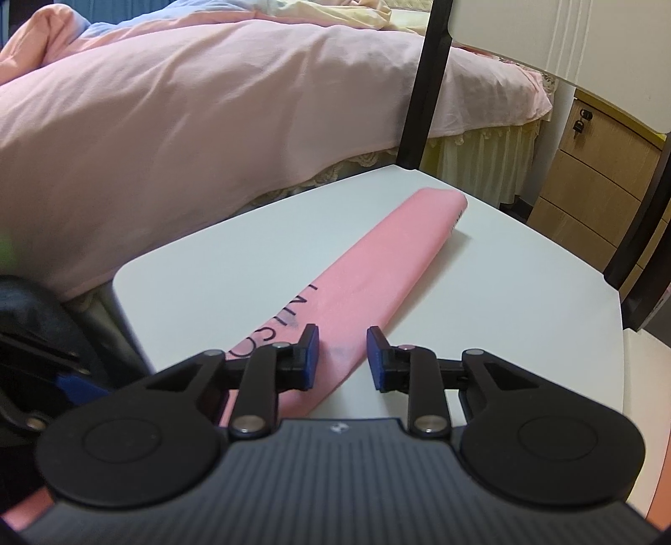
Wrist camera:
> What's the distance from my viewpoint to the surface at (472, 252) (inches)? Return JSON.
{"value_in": 10.6}
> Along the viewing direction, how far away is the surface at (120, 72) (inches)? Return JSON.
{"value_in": 7.1}
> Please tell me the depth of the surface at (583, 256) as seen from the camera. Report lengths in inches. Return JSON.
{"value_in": 26.1}
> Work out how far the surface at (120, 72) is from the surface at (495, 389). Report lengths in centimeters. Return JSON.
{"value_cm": 31.9}
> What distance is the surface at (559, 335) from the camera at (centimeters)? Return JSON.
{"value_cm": 19.9}
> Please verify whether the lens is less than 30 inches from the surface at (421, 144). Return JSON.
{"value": true}
